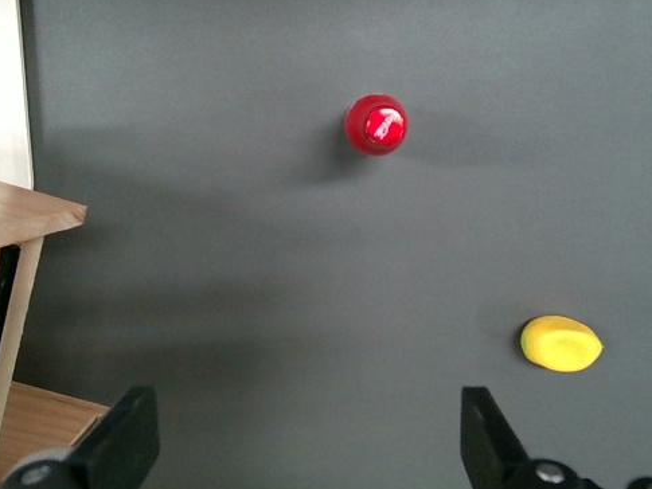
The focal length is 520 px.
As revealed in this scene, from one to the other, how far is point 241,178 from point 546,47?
34.6 cm

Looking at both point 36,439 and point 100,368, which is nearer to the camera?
point 36,439

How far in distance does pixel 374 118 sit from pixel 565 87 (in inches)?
11.22

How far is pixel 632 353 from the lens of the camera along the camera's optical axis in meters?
0.595

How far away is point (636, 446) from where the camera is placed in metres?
0.621

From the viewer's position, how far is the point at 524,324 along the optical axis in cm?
58.5

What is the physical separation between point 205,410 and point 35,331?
0.689ft

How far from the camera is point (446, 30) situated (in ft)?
1.694

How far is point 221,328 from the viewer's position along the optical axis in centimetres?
58.8

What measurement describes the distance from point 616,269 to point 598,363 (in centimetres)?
11.3

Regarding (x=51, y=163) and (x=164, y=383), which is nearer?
(x=51, y=163)

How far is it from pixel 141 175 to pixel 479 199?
1.188 feet

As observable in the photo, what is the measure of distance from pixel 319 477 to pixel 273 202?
1.098 ft

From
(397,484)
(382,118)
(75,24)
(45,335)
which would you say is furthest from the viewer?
(397,484)

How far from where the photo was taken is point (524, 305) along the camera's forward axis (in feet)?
1.906

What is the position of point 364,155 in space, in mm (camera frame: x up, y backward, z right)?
(95, -545, 41)

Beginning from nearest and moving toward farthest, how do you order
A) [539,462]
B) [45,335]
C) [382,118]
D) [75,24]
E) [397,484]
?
[539,462] → [382,118] → [75,24] → [45,335] → [397,484]

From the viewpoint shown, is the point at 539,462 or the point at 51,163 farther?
the point at 51,163

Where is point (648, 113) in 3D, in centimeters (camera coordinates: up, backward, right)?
(13.9, -53.4, 34.3)

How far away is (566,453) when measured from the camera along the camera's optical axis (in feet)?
2.042

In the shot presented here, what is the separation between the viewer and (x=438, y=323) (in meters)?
0.586

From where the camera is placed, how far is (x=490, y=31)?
20.34 inches

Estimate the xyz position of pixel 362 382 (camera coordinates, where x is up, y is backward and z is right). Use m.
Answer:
(-0.158, -0.601, 0.042)
